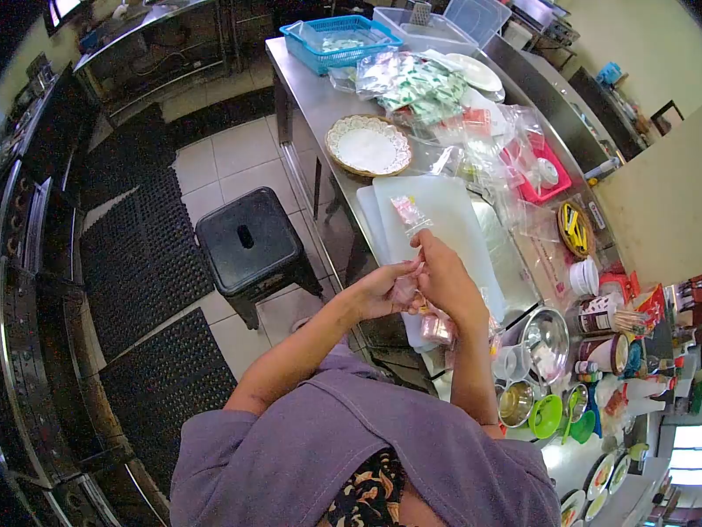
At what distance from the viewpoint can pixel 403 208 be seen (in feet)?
1.722

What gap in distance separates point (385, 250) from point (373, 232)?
45 mm

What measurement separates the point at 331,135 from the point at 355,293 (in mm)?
406

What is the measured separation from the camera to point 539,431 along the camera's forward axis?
1.431 ft

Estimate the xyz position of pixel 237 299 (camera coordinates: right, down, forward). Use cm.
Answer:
(-37.8, 11.6, 84.2)

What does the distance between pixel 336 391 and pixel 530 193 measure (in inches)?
28.18

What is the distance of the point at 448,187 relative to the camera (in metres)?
0.568

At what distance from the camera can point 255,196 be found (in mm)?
862

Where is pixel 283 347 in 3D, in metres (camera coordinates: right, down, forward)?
(-0.089, 0.108, 0.334)

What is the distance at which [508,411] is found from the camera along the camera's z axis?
473 millimetres

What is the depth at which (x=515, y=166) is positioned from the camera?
2.018 feet

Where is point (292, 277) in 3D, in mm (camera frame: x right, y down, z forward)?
(-192, 45, 869)

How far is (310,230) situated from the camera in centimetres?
138.9

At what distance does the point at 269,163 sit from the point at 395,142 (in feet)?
4.187

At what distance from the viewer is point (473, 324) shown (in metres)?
0.300

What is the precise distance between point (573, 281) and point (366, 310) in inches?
25.79

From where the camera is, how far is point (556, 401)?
1.522ft

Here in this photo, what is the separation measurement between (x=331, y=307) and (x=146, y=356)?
1462 millimetres

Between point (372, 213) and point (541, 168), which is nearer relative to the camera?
point (372, 213)
